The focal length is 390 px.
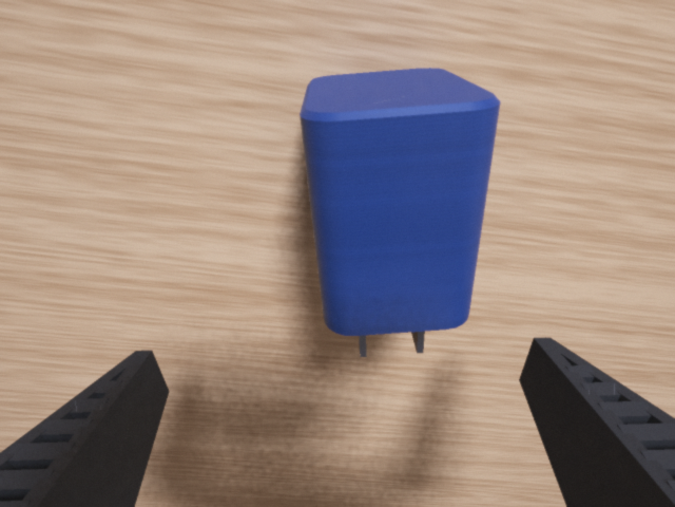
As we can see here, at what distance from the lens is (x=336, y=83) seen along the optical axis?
0.226 ft

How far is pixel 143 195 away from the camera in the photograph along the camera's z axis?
0.306 ft

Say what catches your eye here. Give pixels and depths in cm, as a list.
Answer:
- plug [397,196]: 5.5 cm

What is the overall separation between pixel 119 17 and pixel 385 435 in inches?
5.86

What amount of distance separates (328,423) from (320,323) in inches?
1.92

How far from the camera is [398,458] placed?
0.156 m

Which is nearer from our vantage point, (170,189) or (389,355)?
(170,189)

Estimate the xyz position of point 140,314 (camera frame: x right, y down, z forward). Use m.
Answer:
(-0.058, 0.018, 0.113)

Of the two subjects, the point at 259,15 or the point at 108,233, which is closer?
the point at 259,15

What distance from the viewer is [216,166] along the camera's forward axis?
90 millimetres

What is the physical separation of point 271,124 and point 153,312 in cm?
6.6

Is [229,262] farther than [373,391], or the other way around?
[373,391]

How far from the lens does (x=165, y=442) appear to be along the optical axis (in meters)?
0.146

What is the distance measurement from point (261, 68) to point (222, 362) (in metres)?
0.089

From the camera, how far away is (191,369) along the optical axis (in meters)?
0.125

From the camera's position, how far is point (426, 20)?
7.5 cm

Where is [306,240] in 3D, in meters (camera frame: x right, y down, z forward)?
(-0.008, -0.003, 0.101)

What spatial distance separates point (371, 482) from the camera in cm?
16.5
